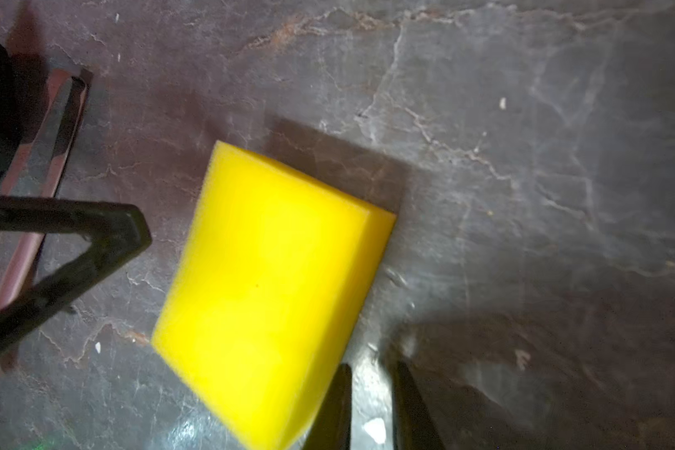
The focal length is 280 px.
tool-frame planar fingertip move to the small yellow foam block: Left: 1.0 inches and up: 1.6 inches
fingertips to the small yellow foam block along approach axis: 0.7 inches
